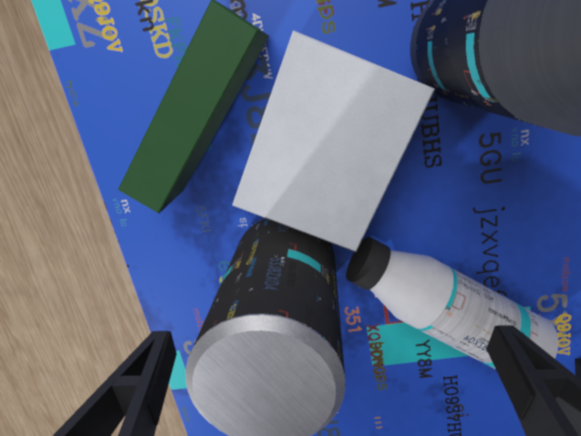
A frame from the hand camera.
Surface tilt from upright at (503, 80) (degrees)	0 degrees
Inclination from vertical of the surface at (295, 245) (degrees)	0 degrees
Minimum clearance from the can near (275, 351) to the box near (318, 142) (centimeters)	0.7 centimeters
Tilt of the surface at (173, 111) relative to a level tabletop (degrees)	0 degrees
